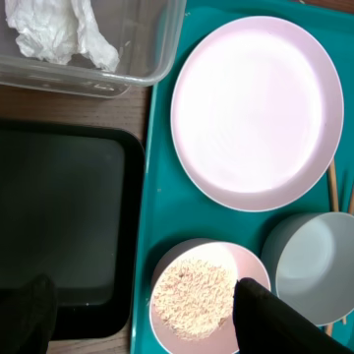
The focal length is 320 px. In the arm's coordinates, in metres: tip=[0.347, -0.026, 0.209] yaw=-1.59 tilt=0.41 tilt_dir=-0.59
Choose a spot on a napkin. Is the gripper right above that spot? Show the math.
Napkin: at (62, 31)
Spot straight below the gripper: (93, 187)
Error right in the picture ~ -0.026 m
Error up in the picture ~ 0.130 m
Picture right, in the arm's axes = (cos(yaw), sin(yaw)) = (cos(-1.59), sin(-1.59)) = (-0.019, -1.000)
Picture up, in the arm's axes = (-sin(yaw), cos(yaw)) = (1.000, -0.019)
Move = error right * picture right + error up * picture up = -0.026 * (-0.019, -1.000) + 0.130 * (1.000, -0.019) = (0.130, 0.024) m
New position = tip + move = (0.347, -0.026) + (0.130, 0.024) = (0.477, -0.002) m
Distance to move = sqrt(0.130**2 + 0.024**2) = 0.132 m
Lined up (within 0.02 m)? 0.132 >= 0.02, so no
